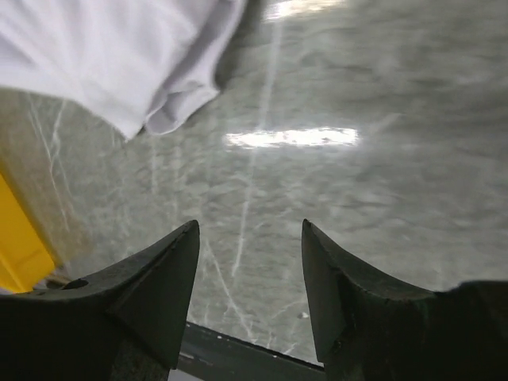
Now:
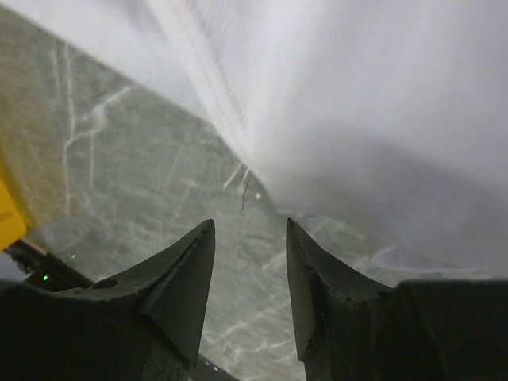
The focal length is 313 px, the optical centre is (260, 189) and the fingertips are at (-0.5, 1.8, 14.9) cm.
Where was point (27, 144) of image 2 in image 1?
[36, 185]
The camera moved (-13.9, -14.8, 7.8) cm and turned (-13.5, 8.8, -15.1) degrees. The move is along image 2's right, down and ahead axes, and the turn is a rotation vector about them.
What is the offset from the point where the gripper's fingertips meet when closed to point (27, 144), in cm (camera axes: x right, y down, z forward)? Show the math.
Match in image 1: (36, 185)
Lens distortion: small
Corrected for the turn = (36, 185) rotated by (13.5, -8.8, 15.1) degrees = (-41, 26)
Disparity in y = 26 - 144 = -118 px
Pixels from centre = 26 - 189 = -163 px
Depth = (focal length * move down - pixels from centre * move ahead) / disparity = (313 * (-14.8) - (-163) * 7.8) / (-118) = (-4632.4 - (-1271.4)) / (-118) = -3361 / (-118) = 28.5 cm
Right of the camera: about -21.5 cm
Down from the camera: about -4.1 cm
Offset = (right, down, depth) - fingertips = (-21.5, -4.1, 28.5) - (-0.5, 1.8, 14.9) = (-21.0, -5.9, 13.6) cm
If I closed now, would that point be between the fingertips? no
